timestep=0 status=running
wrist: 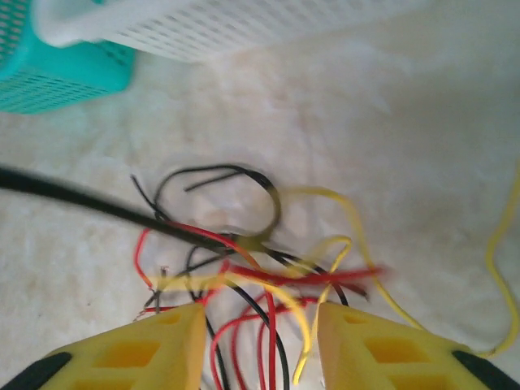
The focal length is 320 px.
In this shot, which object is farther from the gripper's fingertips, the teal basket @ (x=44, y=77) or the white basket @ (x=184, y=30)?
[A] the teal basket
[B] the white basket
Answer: A
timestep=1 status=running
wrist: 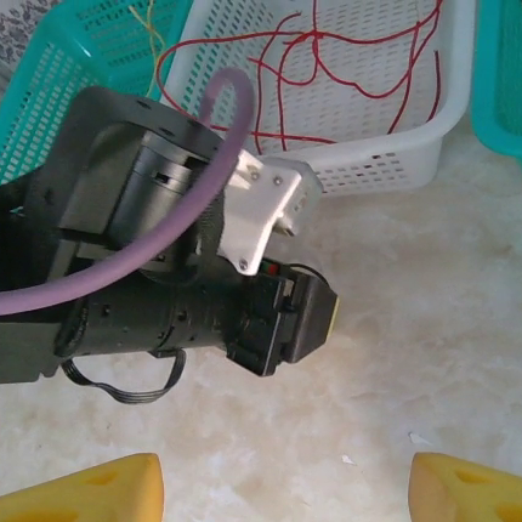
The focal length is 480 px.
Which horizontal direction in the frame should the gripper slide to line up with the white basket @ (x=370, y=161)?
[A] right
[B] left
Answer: A
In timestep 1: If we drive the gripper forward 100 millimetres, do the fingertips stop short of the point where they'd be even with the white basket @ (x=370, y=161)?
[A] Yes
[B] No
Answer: A
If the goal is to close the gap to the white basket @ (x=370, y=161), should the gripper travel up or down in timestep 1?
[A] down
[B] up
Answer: B
